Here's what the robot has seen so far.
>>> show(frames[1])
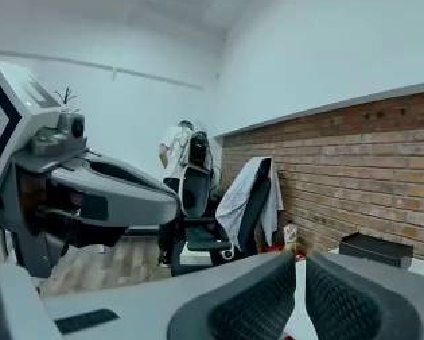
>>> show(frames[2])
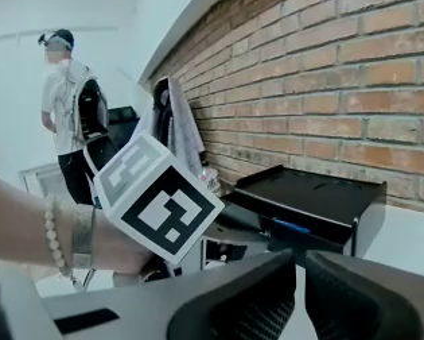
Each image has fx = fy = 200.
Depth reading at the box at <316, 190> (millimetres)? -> 308 millimeters
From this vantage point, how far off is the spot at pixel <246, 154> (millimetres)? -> 811 millimeters
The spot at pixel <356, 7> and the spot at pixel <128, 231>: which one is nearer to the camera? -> the spot at pixel <128, 231>
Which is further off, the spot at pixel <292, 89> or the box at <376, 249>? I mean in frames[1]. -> the spot at pixel <292, 89>
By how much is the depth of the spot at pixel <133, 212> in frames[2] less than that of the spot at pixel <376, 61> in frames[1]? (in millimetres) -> 433 millimeters
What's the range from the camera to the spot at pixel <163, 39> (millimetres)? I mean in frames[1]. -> 2846 millimeters
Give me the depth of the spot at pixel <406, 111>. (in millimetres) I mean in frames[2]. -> 248 millimeters
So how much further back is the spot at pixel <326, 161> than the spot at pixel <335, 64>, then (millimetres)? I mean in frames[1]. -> 231 millimeters
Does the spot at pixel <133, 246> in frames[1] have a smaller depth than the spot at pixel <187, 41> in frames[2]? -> no
